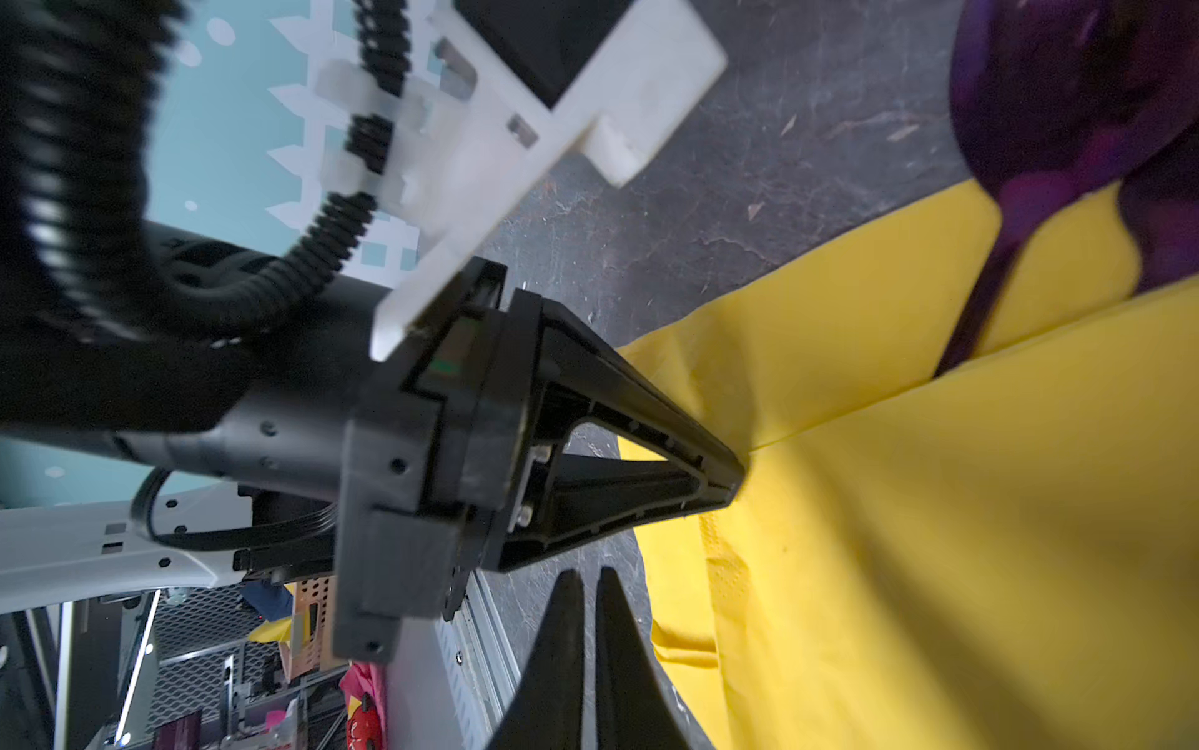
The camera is 124mm above the work surface.
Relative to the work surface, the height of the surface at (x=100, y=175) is 143mm.
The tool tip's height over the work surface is 68mm.
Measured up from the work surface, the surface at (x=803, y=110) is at 0mm.
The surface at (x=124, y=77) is 141mm above the work surface.
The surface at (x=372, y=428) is 112mm above the work surface.
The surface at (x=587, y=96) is 80mm above the work surface.
